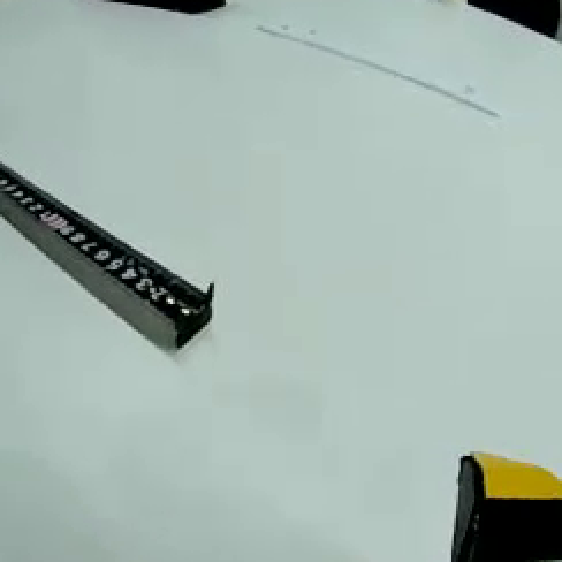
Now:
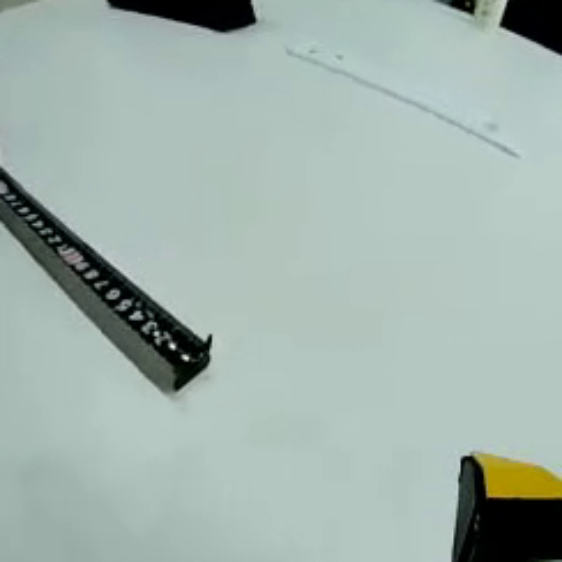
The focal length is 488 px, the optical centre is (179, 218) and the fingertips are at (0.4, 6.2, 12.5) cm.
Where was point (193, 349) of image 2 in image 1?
[194, 301]
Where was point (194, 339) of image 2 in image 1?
[194, 292]
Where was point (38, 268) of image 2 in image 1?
[20, 237]
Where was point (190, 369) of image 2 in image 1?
[191, 323]
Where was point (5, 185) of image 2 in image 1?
out of view
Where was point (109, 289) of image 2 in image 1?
[98, 250]
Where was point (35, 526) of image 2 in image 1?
[33, 510]
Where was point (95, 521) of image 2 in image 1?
[98, 499]
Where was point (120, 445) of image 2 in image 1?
[120, 412]
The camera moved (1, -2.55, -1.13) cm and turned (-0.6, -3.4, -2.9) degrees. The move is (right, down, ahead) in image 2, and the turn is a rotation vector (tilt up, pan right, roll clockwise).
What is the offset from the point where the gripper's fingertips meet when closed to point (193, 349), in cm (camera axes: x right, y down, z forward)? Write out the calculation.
In image 1: (194, 301)
Lens distortion: small
Without the rotation = (194, 301) rotated by (0.6, 3.4, 2.9) degrees = (219, 297)
Parallax in y = 297 - 349 = -52 px
Pixels from centre = 297 - 218 = 79 px
Depth = (focal length * move down - pixels from centre * move ahead) / parallax = (488 * (-2.55) - 79 * (-1.13)) / (-52) = (-1244.4 - (-89.27)) / (-52) = -1155.13 / (-52) = 22.2 cm
Right of the camera: about 0.6 cm
Down from the camera: about 6.1 cm
From the fingertips = (right, down, depth) - fingertips = (0.6, 6.1, 22.2) - (0.4, 6.2, 12.5) = (0.2, -0.1, 9.7) cm
If I closed now, would that point be between the fingertips? no
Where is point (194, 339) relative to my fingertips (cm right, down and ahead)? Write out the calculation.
In image 1: (194, 292)
Lens distortion: small
Without the rotation = (194, 292) rotated by (0.6, 3.4, 2.9) degrees = (219, 288)
Parallax in y = 288 - 339 = -51 px
Pixels from centre = 288 - 218 = 70 px
Depth = (focal length * move down - pixels from centre * move ahead) / parallax = (488 * (-2.55) - 70 * (-1.13)) / (-51) = (-1244.4 - (-79.1)) / (-51) = -1165.3 / (-51) = 22.8 cm
Right of the camera: about 0.7 cm
Down from the camera: about 5.8 cm
From the fingertips = (right, down, depth) - fingertips = (0.7, 5.8, 22.8) - (0.4, 6.2, 12.5) = (0.3, -0.4, 10.3) cm
If I closed now, would that point be between the fingertips? no
